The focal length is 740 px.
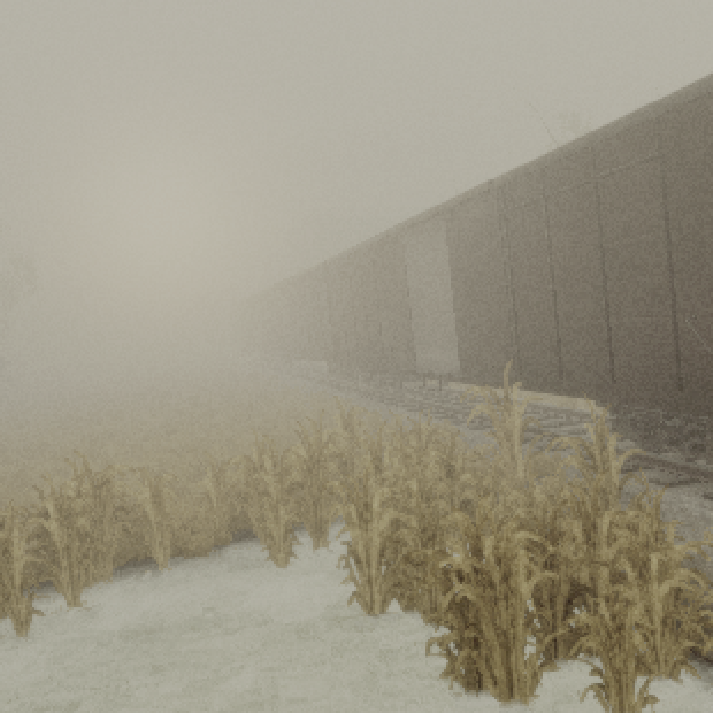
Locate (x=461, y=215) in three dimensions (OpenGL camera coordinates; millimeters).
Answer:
(1984, 2720, -14466)

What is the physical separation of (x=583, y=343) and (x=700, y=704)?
218 inches

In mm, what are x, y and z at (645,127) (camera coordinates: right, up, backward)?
(3434, 2734, -9134)

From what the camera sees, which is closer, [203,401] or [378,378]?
[378,378]

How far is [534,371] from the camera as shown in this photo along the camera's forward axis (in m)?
12.4

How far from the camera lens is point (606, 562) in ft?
22.4

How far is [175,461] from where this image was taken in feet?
54.1

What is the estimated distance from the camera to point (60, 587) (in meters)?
9.26

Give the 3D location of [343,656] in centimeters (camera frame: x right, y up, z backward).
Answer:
(-16, -334, -811)

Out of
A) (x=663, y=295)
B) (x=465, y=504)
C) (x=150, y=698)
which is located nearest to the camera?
(x=150, y=698)

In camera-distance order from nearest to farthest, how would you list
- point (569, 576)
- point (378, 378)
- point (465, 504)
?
point (569, 576)
point (465, 504)
point (378, 378)

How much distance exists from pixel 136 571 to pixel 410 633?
15.2 ft

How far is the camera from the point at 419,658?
7914mm

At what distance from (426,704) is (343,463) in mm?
5700

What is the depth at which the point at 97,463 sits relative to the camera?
17.8 metres

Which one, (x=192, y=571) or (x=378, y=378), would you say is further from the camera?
(x=378, y=378)

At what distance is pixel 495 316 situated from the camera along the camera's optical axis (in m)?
13.5

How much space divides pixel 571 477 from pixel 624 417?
121cm

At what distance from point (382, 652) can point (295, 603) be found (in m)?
1.76

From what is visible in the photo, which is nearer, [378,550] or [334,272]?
[378,550]

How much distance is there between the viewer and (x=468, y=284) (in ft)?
47.7

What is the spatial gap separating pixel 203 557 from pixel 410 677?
4.77m
